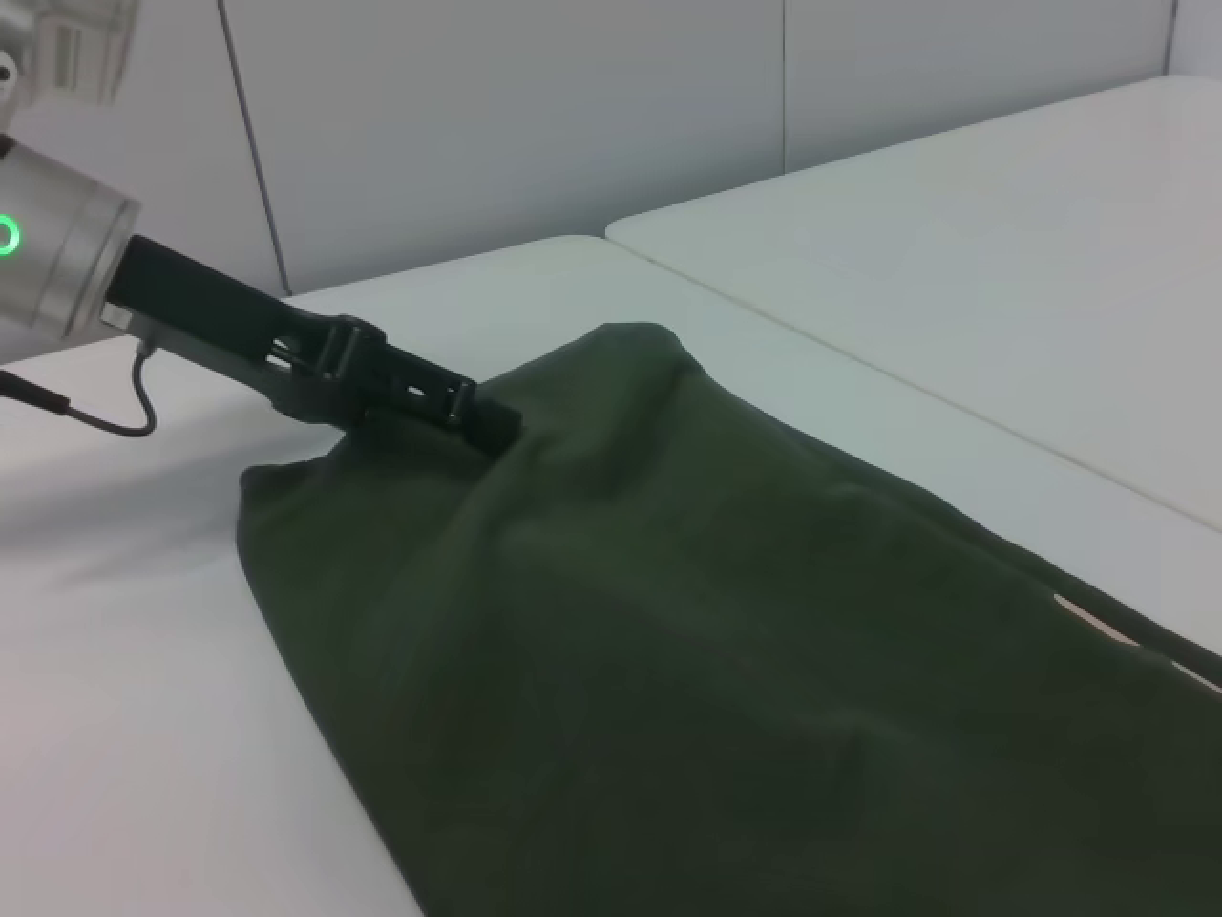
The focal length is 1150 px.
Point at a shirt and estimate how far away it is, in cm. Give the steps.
Position in the image: (726, 633)
Edges: (266, 619), (1140, 619)
Apparent size = 1140 - 266 = 874 px
Physical size ≈ 29.4 cm
Distance from the camera = focal length · physical size / apparent size = 1150 · 29.4 / 874 = 38.7 cm
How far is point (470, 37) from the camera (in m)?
0.73
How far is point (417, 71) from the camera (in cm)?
72.5
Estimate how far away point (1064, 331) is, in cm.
57.6
